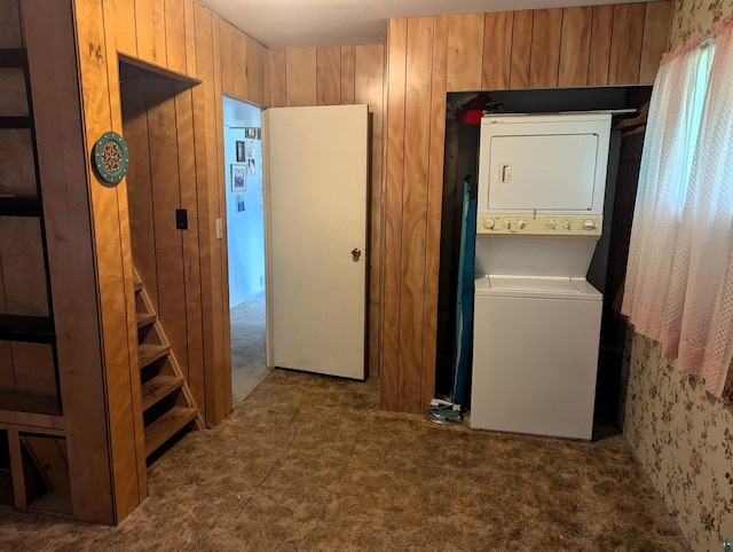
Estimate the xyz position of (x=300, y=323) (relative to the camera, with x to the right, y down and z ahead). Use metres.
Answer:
(-0.48, 0.35, 3.52)

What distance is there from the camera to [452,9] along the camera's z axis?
2.50 m

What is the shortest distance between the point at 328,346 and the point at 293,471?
3.95 ft

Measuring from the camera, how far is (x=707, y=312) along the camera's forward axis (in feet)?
5.50

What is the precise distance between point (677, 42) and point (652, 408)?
175 centimetres

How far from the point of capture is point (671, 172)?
6.47 feet

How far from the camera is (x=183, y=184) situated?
257 cm

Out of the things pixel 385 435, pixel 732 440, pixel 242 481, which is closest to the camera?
pixel 732 440

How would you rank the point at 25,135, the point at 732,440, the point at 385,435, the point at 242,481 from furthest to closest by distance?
the point at 385,435 > the point at 242,481 > the point at 25,135 > the point at 732,440

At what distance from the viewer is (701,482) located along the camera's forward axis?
1.82m

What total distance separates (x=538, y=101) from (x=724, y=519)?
2387 mm

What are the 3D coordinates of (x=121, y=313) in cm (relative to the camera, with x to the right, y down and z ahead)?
(-100, 15, 197)

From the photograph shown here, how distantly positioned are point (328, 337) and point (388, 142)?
1.46 meters

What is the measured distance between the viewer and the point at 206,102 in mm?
2504

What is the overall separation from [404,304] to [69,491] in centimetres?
190

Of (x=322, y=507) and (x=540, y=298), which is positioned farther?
(x=540, y=298)

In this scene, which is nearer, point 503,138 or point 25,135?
point 25,135

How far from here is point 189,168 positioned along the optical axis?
2.54 metres

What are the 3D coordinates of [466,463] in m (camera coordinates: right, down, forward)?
(0.51, 0.96, 2.46)

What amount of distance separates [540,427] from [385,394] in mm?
915

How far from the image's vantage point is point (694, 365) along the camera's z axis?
175cm

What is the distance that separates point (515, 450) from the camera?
8.46ft
